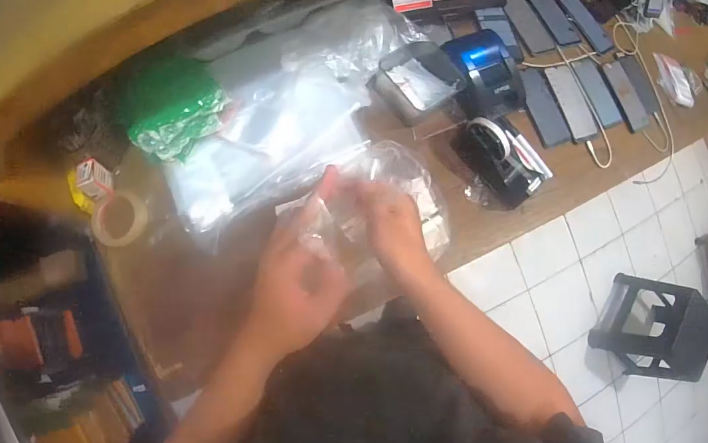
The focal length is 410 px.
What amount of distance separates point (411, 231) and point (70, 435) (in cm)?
110.4

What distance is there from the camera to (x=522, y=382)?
365 mm

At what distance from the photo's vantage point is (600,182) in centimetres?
75.4

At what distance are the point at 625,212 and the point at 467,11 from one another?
58.24 inches

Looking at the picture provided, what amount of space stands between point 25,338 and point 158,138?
43.00 inches

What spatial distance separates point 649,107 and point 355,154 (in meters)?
0.769

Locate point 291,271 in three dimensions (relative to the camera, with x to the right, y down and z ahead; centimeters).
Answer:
(-5.2, 4.1, 33.3)

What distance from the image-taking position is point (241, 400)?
1.126ft

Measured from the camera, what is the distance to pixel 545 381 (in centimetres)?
36.8

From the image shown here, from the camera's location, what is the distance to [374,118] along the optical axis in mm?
710

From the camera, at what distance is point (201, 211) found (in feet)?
2.093

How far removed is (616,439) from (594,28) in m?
1.929

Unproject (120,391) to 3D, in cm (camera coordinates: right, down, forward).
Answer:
(-83.0, 57.1, 117.2)

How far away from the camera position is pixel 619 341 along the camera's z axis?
5.045ft

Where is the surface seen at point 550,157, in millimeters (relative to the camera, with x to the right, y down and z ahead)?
(389, -138, 737)

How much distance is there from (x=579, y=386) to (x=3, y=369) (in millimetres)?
2397

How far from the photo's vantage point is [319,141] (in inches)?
26.50

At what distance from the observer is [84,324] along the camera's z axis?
1.310 meters
